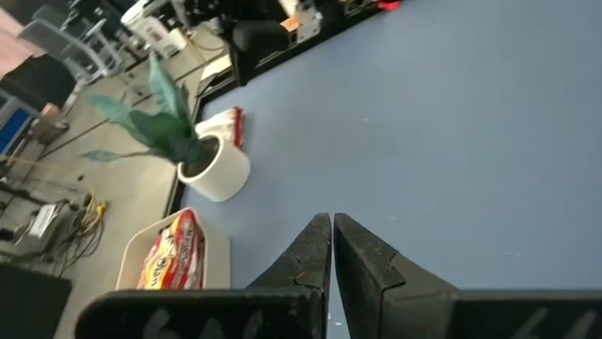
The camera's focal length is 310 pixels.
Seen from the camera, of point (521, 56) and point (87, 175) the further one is point (87, 175).
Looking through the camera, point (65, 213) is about 2996 millimeters away.
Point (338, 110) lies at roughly 503 millimeters from the camera.
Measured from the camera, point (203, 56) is 3416 millimeters away.
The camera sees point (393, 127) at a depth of 425 millimeters.
